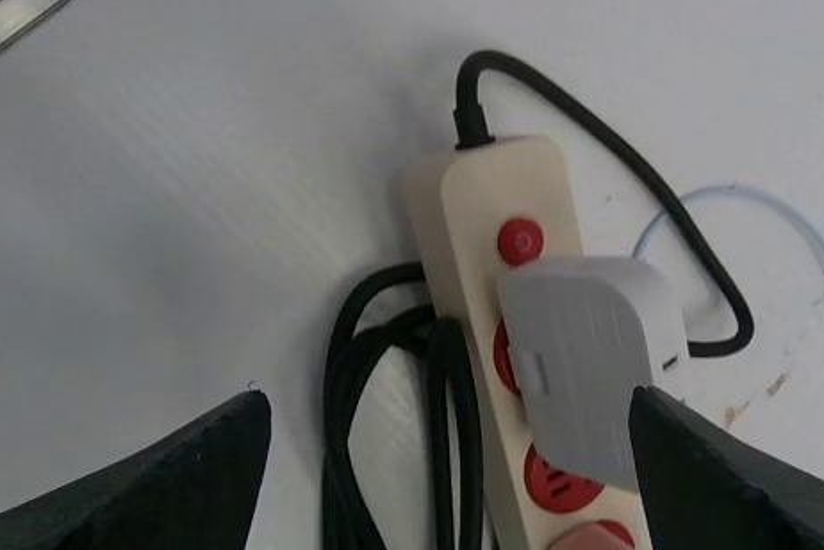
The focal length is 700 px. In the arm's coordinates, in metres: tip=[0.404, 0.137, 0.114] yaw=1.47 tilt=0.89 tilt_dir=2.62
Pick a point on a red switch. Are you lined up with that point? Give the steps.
Red switch: pixel (519, 238)
Spot straight below the gripper: (335, 343)
Offset right in the image: about 0.045 m
Offset up in the image: about 0.035 m
Image right, in the arm's axes = (cos(yaw), sin(yaw)) = (cos(1.47), sin(1.47)) = (0.101, 0.995)
Image up, in the arm's axes = (-sin(yaw), cos(yaw)) = (-0.995, 0.101)
Move = offset right * image right + offset up * image up = 0.045 * (0.101, 0.995) + 0.035 * (-0.995, 0.101) = (-0.030, 0.048) m
New position = tip + move = (0.404, 0.137) + (-0.030, 0.048) = (0.374, 0.185) m
Length of the move = sqrt((-0.030)^2 + 0.048^2) = 0.057 m
Lined up (within 0.02 m)? 0.057 >= 0.02, so no
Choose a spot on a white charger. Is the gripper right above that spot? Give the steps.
White charger: pixel (594, 324)
Spot straight below the gripper: (335, 343)
Offset right in the image: about 0.048 m
Offset up in the image: about 0.013 m
Image right, in the arm's axes = (cos(yaw), sin(yaw)) = (cos(1.47), sin(1.47)) = (0.101, 0.995)
Image up, in the arm's axes = (-sin(yaw), cos(yaw)) = (-0.995, 0.101)
Move = offset right * image right + offset up * image up = 0.048 * (0.101, 0.995) + 0.013 * (-0.995, 0.101) = (-0.008, 0.049) m
New position = tip + move = (0.404, 0.137) + (-0.008, 0.049) = (0.396, 0.186) m
Length of the move = sqrt((-0.008)^2 + 0.049^2) = 0.050 m
Lined up (within 0.02 m)? 0.050 >= 0.02, so no
